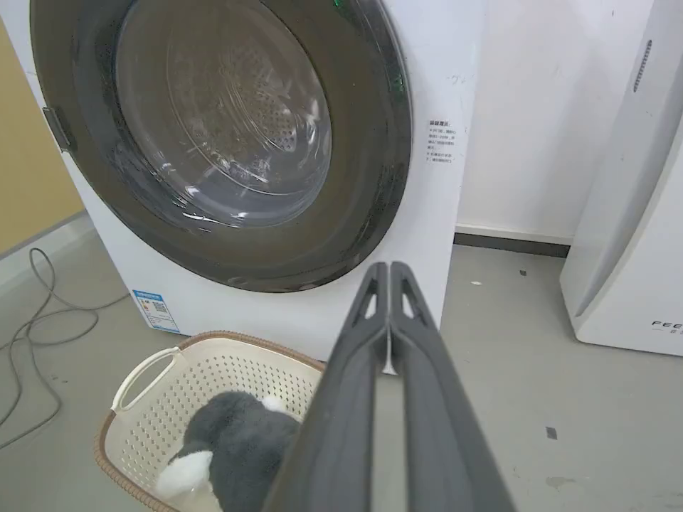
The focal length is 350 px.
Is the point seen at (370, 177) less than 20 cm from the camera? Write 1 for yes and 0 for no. 0
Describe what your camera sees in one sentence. A closed gripper points toward a white front-loading washing machine, with a basket holding a gray and white fluffy item on the floor in front of it, a cable to the left and another white appliance to the right.
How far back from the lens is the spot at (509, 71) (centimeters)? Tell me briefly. 72.3 cm or so.
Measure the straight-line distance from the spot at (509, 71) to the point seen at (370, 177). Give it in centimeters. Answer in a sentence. They're about 56.9 cm apart.
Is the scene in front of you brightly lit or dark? The scene is brightly lit.
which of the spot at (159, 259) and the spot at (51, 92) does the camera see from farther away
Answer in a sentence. The spot at (159, 259) is farther.
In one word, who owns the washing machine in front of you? Unknown
